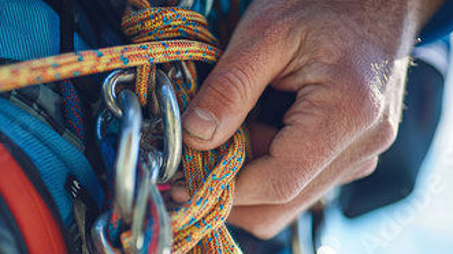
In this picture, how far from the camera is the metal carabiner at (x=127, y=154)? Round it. 44 centimeters
